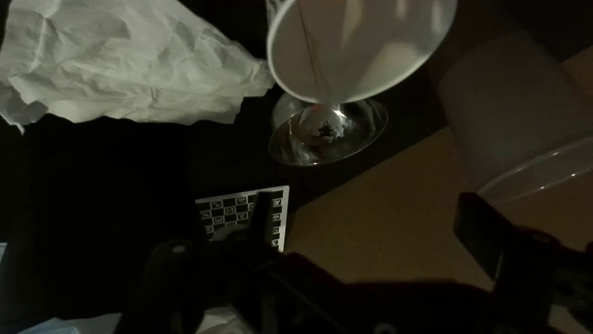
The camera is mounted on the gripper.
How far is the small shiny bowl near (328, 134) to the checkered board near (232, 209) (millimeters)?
271
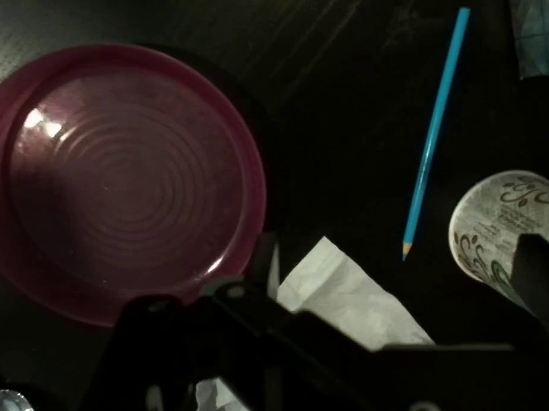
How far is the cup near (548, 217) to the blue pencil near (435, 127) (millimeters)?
91
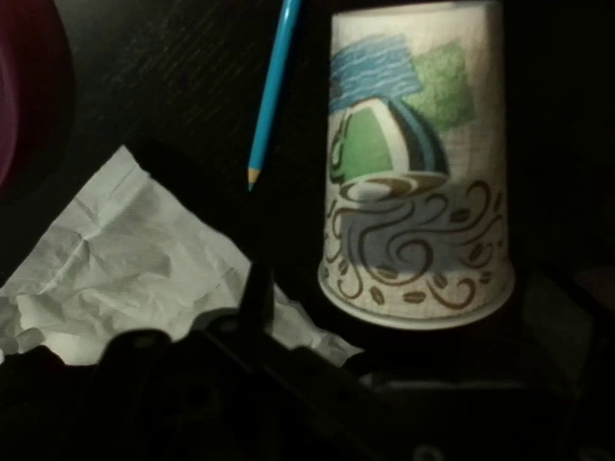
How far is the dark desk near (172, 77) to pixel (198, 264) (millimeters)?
107
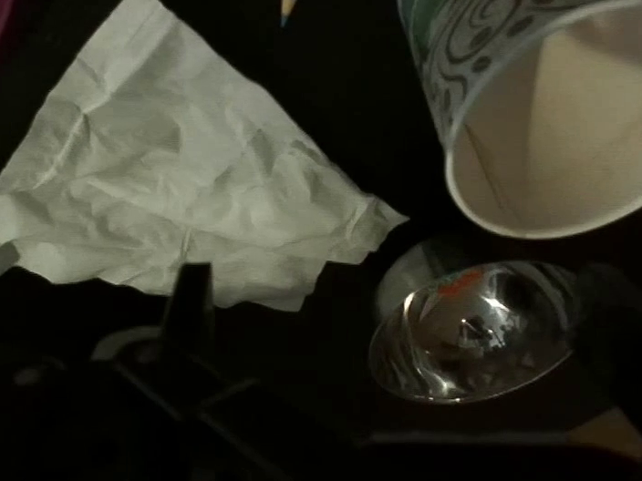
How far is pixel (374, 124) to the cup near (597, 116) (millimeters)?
139
